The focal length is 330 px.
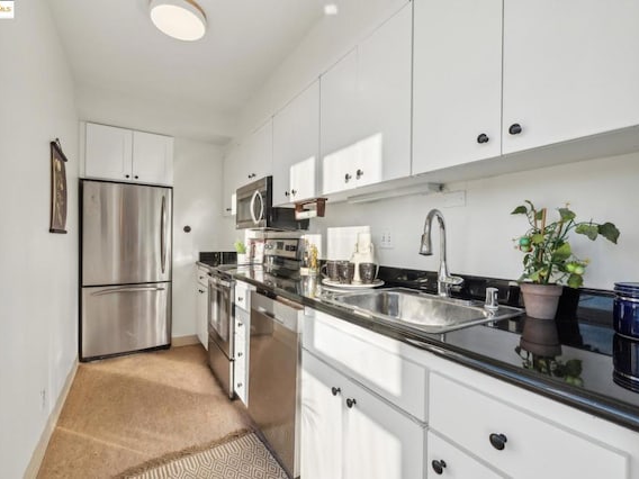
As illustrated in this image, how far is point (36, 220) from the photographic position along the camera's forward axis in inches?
67.2

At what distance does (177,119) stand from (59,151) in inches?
59.5

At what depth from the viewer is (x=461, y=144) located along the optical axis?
1.16 m

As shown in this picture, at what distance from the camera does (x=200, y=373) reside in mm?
2917

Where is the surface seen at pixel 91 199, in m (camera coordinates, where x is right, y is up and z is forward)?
(-2.21, 0.39, 3.16)

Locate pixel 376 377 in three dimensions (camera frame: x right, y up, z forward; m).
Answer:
(0.19, -0.45, 1.07)

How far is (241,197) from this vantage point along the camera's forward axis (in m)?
3.07

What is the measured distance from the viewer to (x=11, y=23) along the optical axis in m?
1.33

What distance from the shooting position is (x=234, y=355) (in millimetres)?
2307

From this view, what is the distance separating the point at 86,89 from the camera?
307cm

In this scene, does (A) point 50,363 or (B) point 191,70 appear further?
(B) point 191,70

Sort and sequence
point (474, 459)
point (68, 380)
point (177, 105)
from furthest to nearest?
point (177, 105) > point (68, 380) > point (474, 459)

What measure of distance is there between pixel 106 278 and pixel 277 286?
7.84 feet

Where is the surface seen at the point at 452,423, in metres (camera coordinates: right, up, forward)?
(0.33, -0.46, 0.82)

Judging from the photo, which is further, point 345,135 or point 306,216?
point 306,216

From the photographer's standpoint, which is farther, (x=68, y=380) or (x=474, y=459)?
(x=68, y=380)

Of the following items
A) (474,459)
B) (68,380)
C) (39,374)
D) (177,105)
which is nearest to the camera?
(474,459)

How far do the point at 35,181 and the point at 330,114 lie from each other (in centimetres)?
160

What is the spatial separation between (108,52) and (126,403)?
2.63 meters

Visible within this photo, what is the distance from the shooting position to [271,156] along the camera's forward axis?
267cm

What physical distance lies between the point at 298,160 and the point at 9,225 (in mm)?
1516

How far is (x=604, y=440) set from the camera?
575mm

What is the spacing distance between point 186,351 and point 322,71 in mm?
3068
